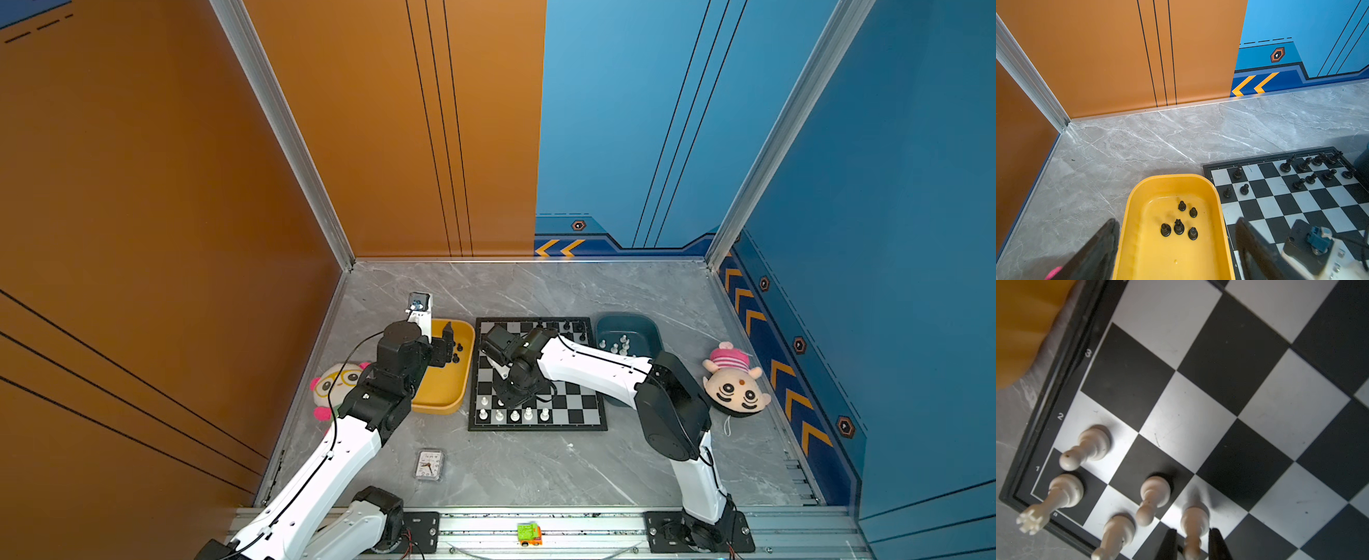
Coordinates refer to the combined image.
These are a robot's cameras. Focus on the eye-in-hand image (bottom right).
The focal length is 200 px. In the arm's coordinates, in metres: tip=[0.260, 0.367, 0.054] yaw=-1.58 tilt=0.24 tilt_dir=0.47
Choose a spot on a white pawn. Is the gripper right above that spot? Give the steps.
White pawn: pixel (1194, 520)
Where the gripper would land: (1190, 539)
Error right in the picture ≈ 0.001 m
Error up in the picture ≈ 0.003 m
Picture right, in the arm's axes = (cos(yaw), sin(yaw)) = (cos(-1.58), sin(-1.58)) = (-0.009, -1.000)
Picture up, in the arm's axes = (-sin(yaw), cos(yaw)) = (1.000, -0.009)
Move = error right × picture right + error up × picture up = 0.001 × (-0.009, -1.000) + 0.003 × (1.000, -0.009) = (0.003, -0.001) m
New position = tip + move = (0.260, 0.367) + (0.003, -0.001) = (0.263, 0.366) m
Distance to move = √(0.003² + (-0.001)²) = 0.003 m
Lined up (within 0.02 m)? 0.003 < 0.02, so yes
